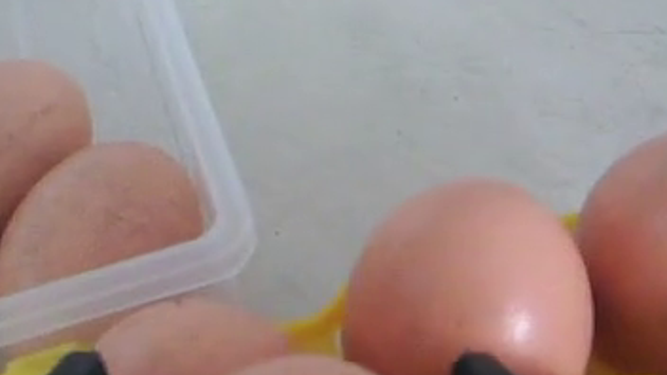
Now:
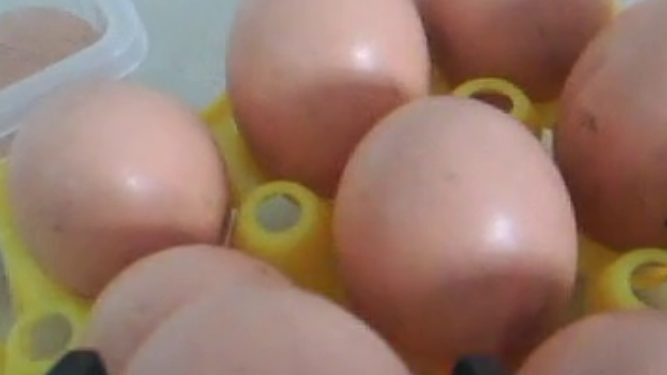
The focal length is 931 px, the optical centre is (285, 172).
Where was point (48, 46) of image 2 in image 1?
[148, 214]
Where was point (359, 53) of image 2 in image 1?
[521, 334]
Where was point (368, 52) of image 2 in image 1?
[533, 334]
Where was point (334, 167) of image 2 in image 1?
out of view
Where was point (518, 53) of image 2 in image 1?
out of view
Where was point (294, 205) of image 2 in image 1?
out of view
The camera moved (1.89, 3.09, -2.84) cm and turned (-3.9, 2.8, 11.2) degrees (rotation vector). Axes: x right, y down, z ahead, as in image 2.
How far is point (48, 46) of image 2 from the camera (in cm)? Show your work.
Same point in image 1: (148, 214)
Lens distortion: small
Without the rotation = (148, 214) rotated by (3.9, -2.8, -11.2) degrees = (106, 182)
Shift in y = 182 - 46 = 136 px
Pixels from centre = 182 - 172 = 10 px
Depth = (focal length * move down - pixels from centre * move ahead) / shift = (931 * 3.09 - 10 * (-2.84)) / 136 = (2876.79 - (-28.4)) / 136 = 2905.19 / 136 = 21.4 cm
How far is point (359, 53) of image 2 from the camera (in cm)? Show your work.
Same point in image 1: (521, 334)
Lens distortion: small
Without the rotation = (521, 334) rotated by (3.9, -2.8, -11.2) degrees = (492, 225)
Shift in y = 225 - 53 = 172 px
Pixels from centre = 225 - 172 = 53 px
Depth = (focal length * move down - pixels from centre * move ahead) / shift = (931 * 3.09 - 53 * (-2.84)) / 172 = (2876.79 - (-150.52)) / 172 = 3027.31 / 172 = 17.6 cm
